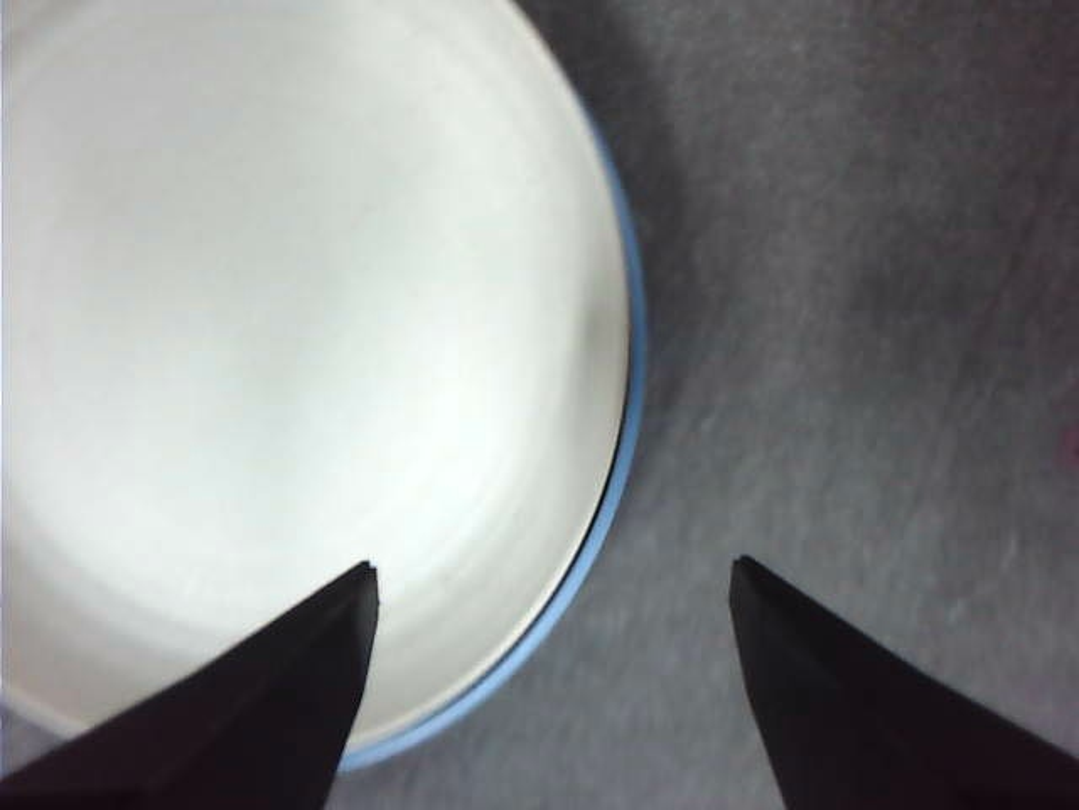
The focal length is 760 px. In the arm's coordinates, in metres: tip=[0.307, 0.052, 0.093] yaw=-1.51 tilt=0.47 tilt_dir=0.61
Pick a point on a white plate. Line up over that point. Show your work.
White plate: at (287, 338)
Where the gripper would land: (626, 527)
Error right in the image ≈ -0.089 m
Error up in the image ≈ 0.048 m
Image right, in the arm's axes = (cos(yaw), sin(yaw)) = (cos(-1.51), sin(-1.51)) = (0.061, -0.998)
Image up, in the arm's axes = (-sin(yaw), cos(yaw)) = (0.998, 0.061)
Move = error right × image right + error up × image up = -0.089 × (0.061, -0.998) + 0.048 × (0.998, 0.061) = (0.042, 0.092) m
Goal = tip + move = (0.307, 0.052) + (0.042, 0.092) = (0.349, 0.144) m
Distance to move = √(0.042² + 0.092²) = 0.101 m
Lined up before the move (within 0.02 m)? 0.101 ≥ 0.02, so no
